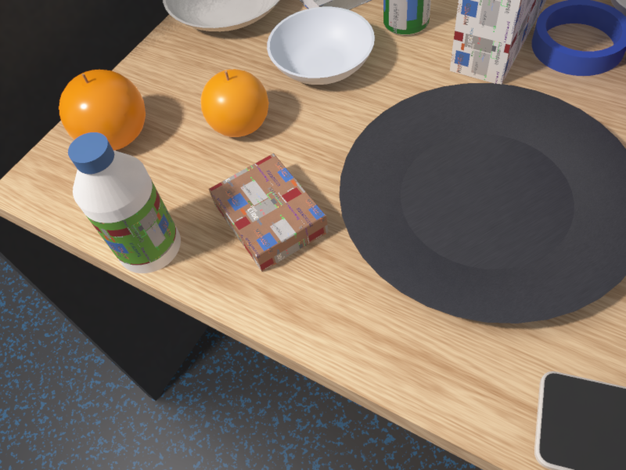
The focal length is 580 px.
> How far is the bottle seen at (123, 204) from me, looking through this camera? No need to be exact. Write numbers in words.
four hundred fifty millimetres
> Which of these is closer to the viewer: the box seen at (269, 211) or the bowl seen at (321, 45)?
the box
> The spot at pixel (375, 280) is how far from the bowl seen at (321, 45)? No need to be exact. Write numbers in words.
three hundred twelve millimetres
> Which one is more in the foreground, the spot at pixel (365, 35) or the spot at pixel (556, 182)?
the spot at pixel (556, 182)
